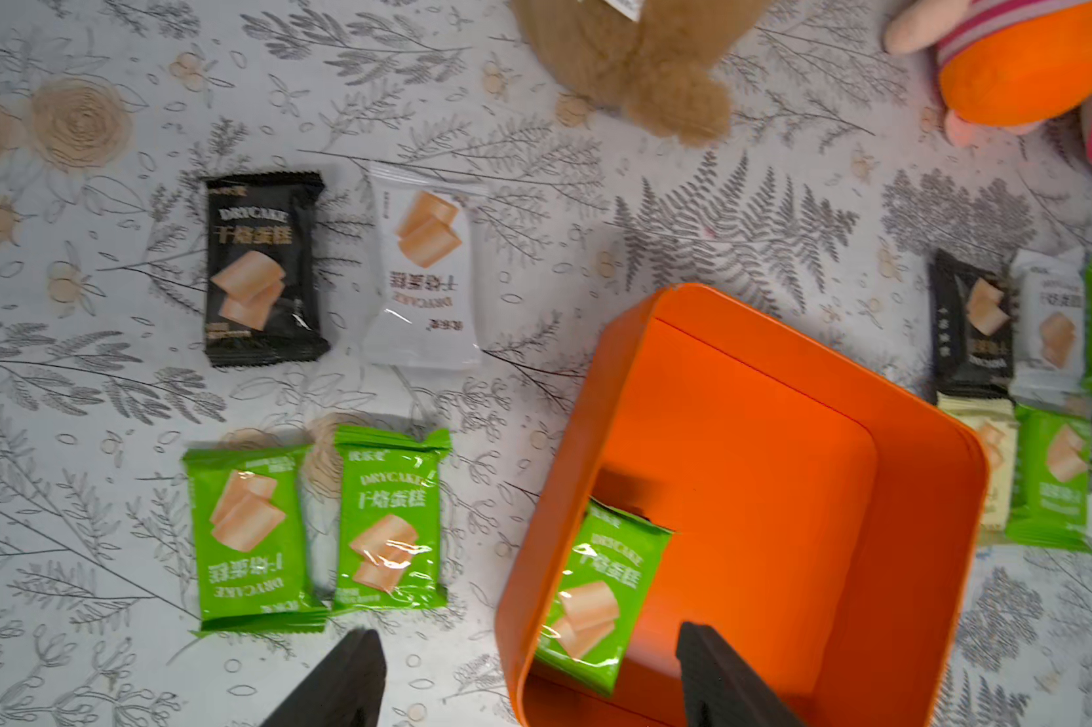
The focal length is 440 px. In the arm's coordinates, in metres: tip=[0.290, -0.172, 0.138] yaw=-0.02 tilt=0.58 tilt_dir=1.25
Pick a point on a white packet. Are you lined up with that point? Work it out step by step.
White packet: at (420, 331)
Spot straight below the gripper: (473, 524)
Error right in the picture ≈ -0.027 m
Error up in the picture ≈ 0.087 m
Picture right, in the arm's axes = (cos(yaw), sin(yaw)) = (cos(-0.02), sin(-0.02)) = (1.000, -0.020)
Picture up, in the arm's axes = (-sin(yaw), cos(yaw)) = (0.020, 1.000)
Move = error right · picture right + error up · picture up = -0.027 · (1.000, -0.020) + 0.087 · (0.020, 1.000) = (-0.025, 0.088) m
New position = tip + move = (0.290, -0.172) + (-0.025, 0.088) = (0.265, -0.084) m
Distance to move = √((-0.025)² + 0.088²) = 0.091 m
Lined up (within 0.02 m)? 0.091 ≥ 0.02, so no
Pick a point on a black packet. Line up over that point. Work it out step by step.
Black packet: at (263, 208)
Spot straight below the gripper: (473, 524)
Error right in the picture ≈ -0.096 m
Error up in the picture ≈ 0.136 m
Picture right, in the arm's axes = (cos(yaw), sin(yaw)) = (cos(-0.02), sin(-0.02)) = (1.000, -0.020)
Picture up, in the arm's axes = (-sin(yaw), cos(yaw)) = (0.020, 1.000)
Move = error right · picture right + error up · picture up = -0.096 · (1.000, -0.020) + 0.136 · (0.020, 1.000) = (-0.093, 0.138) m
New position = tip + move = (0.290, -0.172) + (-0.093, 0.138) = (0.197, -0.034) m
Distance to move = √((-0.093)² + 0.138²) = 0.166 m
Lined up already (within 0.02 m)? 0.166 ≥ 0.02, so no
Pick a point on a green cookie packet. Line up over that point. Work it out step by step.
Green cookie packet: at (259, 596)
Spot straight below the gripper: (473, 524)
Error right in the picture ≈ -0.093 m
Error up in the picture ≈ -0.023 m
Picture right, in the arm's axes = (cos(yaw), sin(yaw)) = (cos(-0.02), sin(-0.02)) = (1.000, -0.020)
Picture up, in the arm's axes = (-sin(yaw), cos(yaw)) = (0.020, 1.000)
Move = error right · picture right + error up · picture up = -0.093 · (1.000, -0.020) + (-0.023) · (0.020, 1.000) = (-0.093, -0.021) m
New position = tip + move = (0.290, -0.172) + (-0.093, -0.021) = (0.197, -0.193) m
Distance to move = √((-0.093)² + (-0.021)²) = 0.095 m
Lined up already (within 0.02 m)? 0.095 ≥ 0.02, so no
